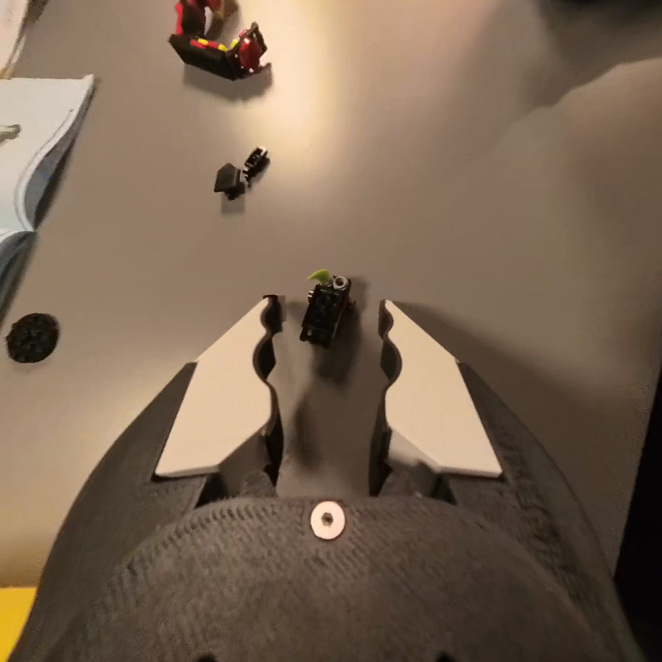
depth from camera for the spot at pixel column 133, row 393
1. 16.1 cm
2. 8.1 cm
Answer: 1
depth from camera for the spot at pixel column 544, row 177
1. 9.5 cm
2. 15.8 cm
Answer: 2
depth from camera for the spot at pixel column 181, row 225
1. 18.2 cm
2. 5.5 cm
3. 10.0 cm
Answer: 1
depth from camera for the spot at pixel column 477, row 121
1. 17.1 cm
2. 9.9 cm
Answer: 1
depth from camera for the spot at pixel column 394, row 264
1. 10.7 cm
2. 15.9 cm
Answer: 2
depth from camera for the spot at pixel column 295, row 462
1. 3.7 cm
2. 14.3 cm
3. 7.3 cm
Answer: 2
